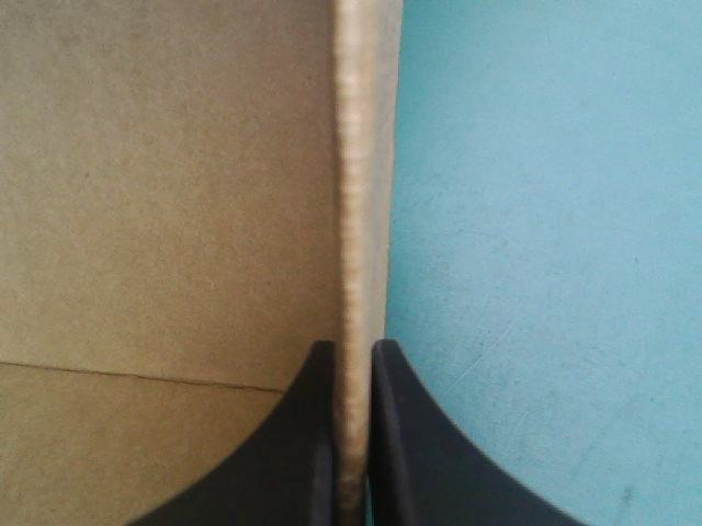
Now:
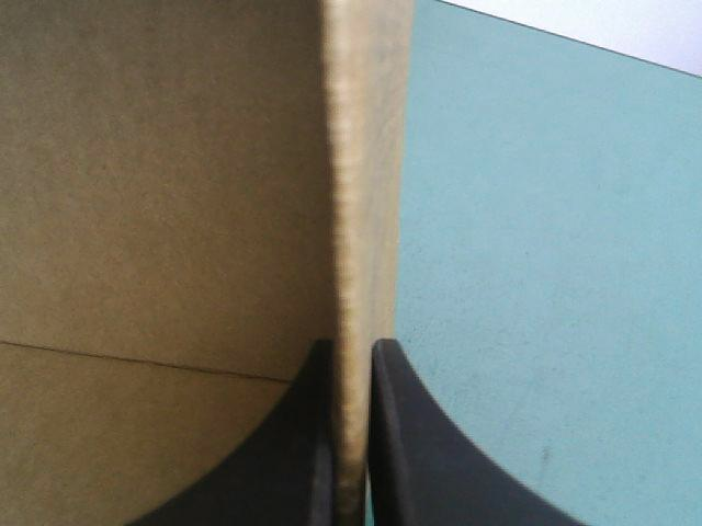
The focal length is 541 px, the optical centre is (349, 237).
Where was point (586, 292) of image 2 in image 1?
out of view
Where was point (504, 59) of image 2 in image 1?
[637, 25]
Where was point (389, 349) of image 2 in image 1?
on the gripper
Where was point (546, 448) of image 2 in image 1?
[630, 488]
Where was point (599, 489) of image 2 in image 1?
out of view
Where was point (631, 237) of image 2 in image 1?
out of view
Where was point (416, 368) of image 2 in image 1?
[485, 375]
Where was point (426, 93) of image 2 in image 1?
[535, 63]
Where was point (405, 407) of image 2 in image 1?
on the gripper
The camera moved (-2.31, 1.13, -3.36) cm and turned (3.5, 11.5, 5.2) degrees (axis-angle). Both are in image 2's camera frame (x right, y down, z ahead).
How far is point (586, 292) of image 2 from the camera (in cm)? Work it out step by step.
In image 1: out of view, so can't triangulate
Depth by eye ≈ 41.7 cm
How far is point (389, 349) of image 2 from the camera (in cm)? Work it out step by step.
In image 1: it moves with the camera, so can't triangulate
Depth by eye ≈ 11.4 cm
